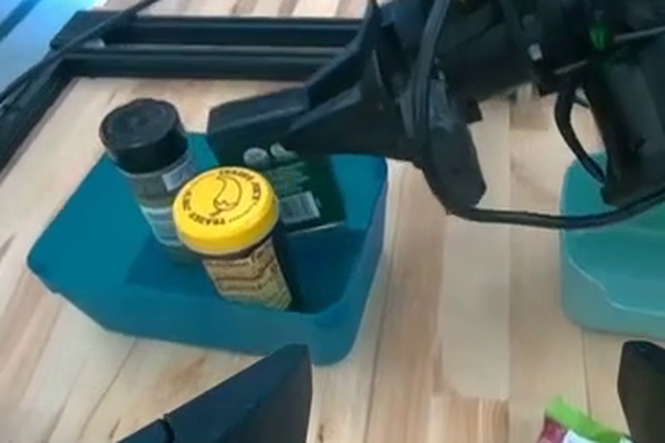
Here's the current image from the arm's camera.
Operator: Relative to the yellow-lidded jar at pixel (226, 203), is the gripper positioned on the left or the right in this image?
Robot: right
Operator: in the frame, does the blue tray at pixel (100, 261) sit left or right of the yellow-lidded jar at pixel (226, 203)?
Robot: left
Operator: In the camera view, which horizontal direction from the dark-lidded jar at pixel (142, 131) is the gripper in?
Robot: right
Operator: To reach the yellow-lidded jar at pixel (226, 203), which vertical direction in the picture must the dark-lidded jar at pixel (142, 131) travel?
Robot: down
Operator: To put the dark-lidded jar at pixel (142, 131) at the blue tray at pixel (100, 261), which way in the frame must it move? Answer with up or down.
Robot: down
